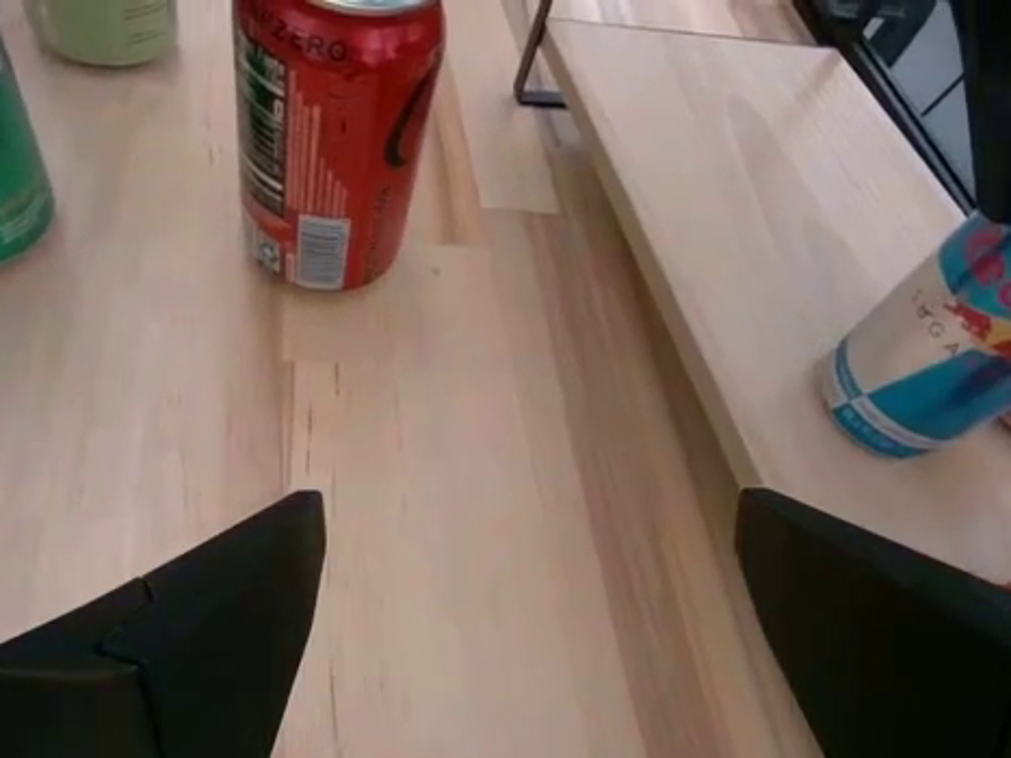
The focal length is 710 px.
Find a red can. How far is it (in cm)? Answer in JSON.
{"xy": [336, 55], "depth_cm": 19.7}
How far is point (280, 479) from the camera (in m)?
0.243
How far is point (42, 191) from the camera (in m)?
0.258
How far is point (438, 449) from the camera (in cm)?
26.4
